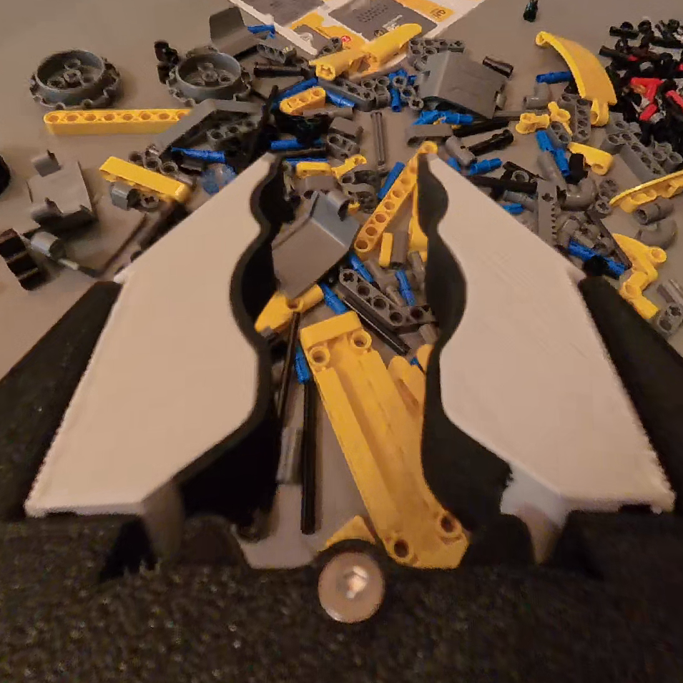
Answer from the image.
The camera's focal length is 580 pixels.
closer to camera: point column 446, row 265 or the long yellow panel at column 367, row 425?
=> point column 446, row 265
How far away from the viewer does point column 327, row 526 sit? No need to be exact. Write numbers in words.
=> one hundred ninety-five millimetres
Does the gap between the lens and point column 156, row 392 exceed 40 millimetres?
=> yes
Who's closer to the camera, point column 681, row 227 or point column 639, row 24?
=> point column 681, row 227
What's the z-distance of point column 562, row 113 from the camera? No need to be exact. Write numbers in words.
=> two hundred sixty-seven millimetres
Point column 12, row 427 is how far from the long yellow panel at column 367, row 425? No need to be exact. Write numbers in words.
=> one hundred thirty-seven millimetres
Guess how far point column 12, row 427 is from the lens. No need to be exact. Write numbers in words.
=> seventy-five millimetres
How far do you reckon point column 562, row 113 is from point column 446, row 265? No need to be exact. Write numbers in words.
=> two hundred fifteen millimetres
